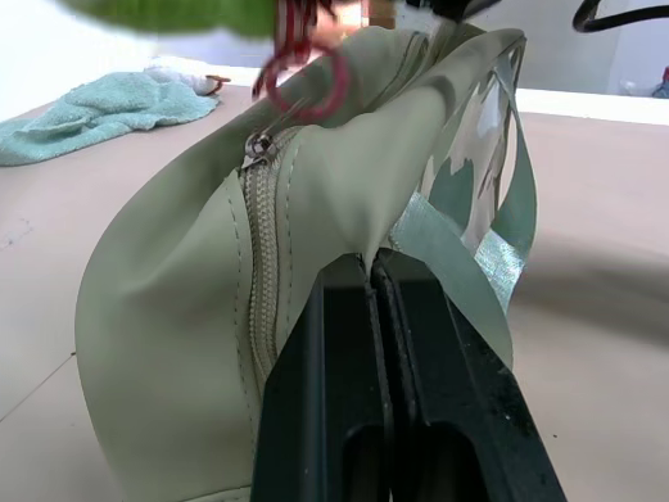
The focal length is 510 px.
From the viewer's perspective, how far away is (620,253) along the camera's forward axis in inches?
13.19

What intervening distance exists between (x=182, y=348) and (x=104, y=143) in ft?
1.580

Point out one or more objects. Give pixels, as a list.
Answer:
- red cord [298, 60]

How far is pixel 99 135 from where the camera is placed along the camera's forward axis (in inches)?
20.95

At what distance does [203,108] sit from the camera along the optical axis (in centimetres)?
59.4

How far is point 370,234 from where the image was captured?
10.3 cm

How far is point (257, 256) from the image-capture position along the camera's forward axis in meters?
0.111

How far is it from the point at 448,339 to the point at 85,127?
1.887 ft

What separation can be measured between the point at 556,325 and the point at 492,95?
152mm

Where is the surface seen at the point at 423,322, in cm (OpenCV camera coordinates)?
(1.2, 1.0, 6.9)

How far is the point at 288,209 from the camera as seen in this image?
10.8 centimetres

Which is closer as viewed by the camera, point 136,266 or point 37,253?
point 136,266

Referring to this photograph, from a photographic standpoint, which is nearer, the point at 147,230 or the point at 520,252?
the point at 147,230

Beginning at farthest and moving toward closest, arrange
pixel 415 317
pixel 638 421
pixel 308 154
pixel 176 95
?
pixel 176 95, pixel 638 421, pixel 308 154, pixel 415 317

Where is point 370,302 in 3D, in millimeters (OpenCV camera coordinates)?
(5, 7, 74)

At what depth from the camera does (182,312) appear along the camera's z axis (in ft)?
0.388

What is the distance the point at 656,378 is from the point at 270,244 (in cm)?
23.0

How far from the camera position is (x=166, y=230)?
4.90 inches
